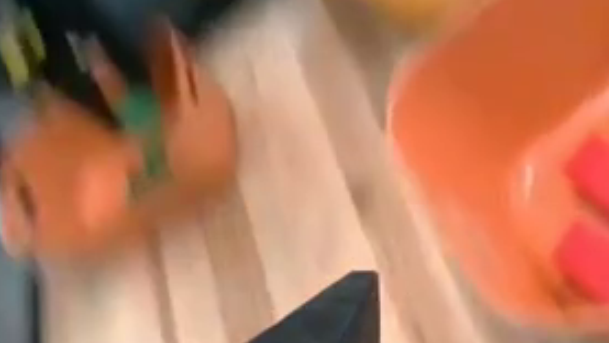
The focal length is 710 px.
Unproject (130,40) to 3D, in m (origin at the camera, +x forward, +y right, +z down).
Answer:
(0.557, -0.123, -0.096)

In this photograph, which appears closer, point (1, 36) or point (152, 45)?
point (1, 36)

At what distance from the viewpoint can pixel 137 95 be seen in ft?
1.951

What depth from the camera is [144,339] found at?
604mm

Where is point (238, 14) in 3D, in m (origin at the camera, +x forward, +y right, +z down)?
(0.737, -0.061, -0.156)

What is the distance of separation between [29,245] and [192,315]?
0.160 meters

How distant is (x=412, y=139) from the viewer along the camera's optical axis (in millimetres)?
378

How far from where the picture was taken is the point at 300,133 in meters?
0.600

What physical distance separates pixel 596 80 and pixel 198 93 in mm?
320

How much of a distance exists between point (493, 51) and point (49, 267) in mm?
508

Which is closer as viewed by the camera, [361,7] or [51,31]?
[51,31]

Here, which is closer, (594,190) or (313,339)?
(313,339)

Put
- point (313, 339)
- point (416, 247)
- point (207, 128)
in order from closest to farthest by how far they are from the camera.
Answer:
point (313, 339) → point (416, 247) → point (207, 128)

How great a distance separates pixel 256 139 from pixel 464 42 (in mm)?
281

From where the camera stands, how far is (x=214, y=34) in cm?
74.6

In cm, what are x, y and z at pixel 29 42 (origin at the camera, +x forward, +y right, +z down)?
(50.6, -17.4, -8.3)

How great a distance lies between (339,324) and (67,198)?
2.208ft

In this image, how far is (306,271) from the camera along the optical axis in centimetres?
52.8

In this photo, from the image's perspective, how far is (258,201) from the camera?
0.595 m

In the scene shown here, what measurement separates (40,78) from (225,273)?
0.635 feet

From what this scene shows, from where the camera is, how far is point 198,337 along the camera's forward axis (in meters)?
0.567

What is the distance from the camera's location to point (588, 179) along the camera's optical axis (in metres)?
0.382

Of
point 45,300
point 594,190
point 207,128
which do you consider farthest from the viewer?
point 45,300
